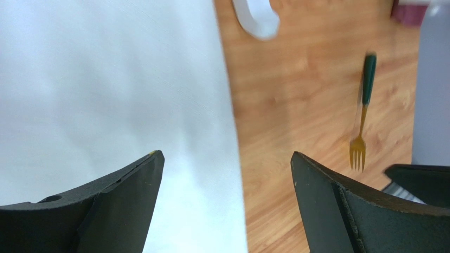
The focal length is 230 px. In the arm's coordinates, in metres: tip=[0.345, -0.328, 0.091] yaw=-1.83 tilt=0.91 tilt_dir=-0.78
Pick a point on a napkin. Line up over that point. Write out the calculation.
Napkin: pixel (105, 95)
Going straight down, the gripper lands at: (182, 140)
Gap right in the picture ≈ -0.063 m
Gap up in the picture ≈ 0.041 m
Picture right, in the arm's axes = (cos(yaw), sin(yaw)) = (cos(-1.83), sin(-1.83)) = (-0.256, -0.967)
Picture up, in the arm's axes = (-sin(yaw), cos(yaw)) = (0.967, -0.256)
Move = gap right * picture right + gap up * picture up = -0.063 * (-0.256, -0.967) + 0.041 * (0.967, -0.256) = (0.056, 0.050) m
New position = tip + move = (0.345, -0.328) + (0.056, 0.050) = (0.401, -0.278) m
Distance to move = sqrt(0.056^2 + 0.050^2) = 0.075 m
Already lined up (within 0.02 m)? 0.075 >= 0.02, so no
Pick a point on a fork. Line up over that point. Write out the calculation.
Fork: pixel (363, 110)
Going straight down, the gripper lands at: (182, 140)
Gap right in the picture ≈ 0.319 m
Gap up in the picture ≈ 0.022 m
Picture right, in the arm's axes = (cos(yaw), sin(yaw)) = (cos(-1.83), sin(-1.83)) = (-0.256, -0.967)
Picture up, in the arm's axes = (-sin(yaw), cos(yaw)) = (0.967, -0.256)
Move = gap right * picture right + gap up * picture up = 0.319 * (-0.256, -0.967) + 0.022 * (0.967, -0.256) = (-0.060, -0.314) m
New position = tip + move = (0.345, -0.328) + (-0.060, -0.314) = (0.285, -0.642) m
Distance to move = sqrt((-0.060)^2 + (-0.314)^2) = 0.320 m
Already lined up (within 0.02 m)? 0.320 >= 0.02, so no
